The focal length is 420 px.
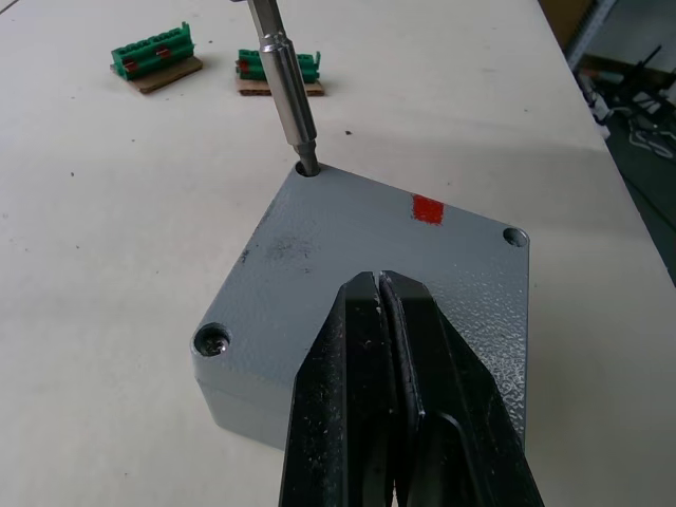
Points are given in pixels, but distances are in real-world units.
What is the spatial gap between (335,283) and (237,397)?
0.122ft

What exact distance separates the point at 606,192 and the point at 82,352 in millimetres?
269

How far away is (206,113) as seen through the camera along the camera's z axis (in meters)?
0.222

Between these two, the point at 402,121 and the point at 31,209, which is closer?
the point at 31,209

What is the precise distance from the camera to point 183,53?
23.8 cm

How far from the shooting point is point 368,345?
6.9 centimetres

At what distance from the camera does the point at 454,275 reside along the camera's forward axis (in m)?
0.115

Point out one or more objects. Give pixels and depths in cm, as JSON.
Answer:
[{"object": "lid", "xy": [370, 255], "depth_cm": 11.4}]

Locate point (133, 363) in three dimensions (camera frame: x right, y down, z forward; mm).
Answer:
(-69, 38, 139)

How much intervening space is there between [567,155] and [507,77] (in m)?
0.083

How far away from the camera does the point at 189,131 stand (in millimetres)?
211

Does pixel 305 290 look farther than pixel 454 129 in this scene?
No

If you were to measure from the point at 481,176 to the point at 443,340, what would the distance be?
0.176 metres

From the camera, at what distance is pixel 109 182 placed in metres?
0.183

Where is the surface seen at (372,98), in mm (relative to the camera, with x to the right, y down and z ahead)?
(21, -94, 254)

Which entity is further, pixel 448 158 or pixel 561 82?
pixel 561 82

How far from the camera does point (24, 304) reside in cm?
14.5

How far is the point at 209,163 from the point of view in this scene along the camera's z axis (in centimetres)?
20.0
